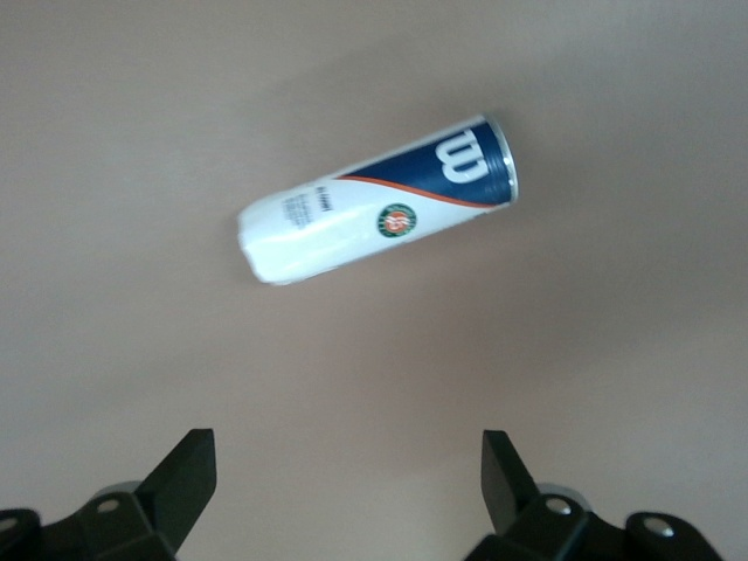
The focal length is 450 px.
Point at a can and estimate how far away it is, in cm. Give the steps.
Pixel: (378, 205)
Opposite edges: (244, 254), (510, 153)
Apparent size = √((510 − 244)² + (254 − 153)²) = 285 px
Actual size ≈ 20.9 cm
Distance from the camera = focal length × actual size ÷ apparent size = 450 × 20.9 ÷ 285 = 33.0 cm
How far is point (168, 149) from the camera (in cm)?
38.2
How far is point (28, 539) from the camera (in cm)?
9.5
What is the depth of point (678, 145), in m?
0.40
